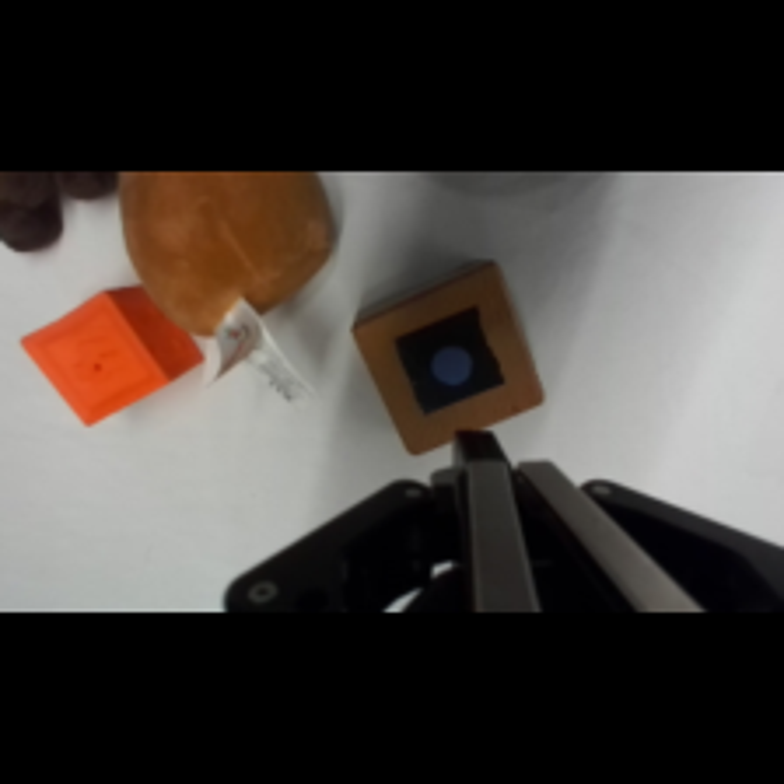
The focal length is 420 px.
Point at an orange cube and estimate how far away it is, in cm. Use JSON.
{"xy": [110, 355], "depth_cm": 22.8}
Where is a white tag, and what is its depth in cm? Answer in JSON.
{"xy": [264, 355], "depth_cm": 20.5}
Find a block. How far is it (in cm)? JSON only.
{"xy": [449, 358], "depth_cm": 24.2}
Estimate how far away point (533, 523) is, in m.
0.104
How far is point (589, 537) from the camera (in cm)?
8.5
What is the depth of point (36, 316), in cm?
26.8
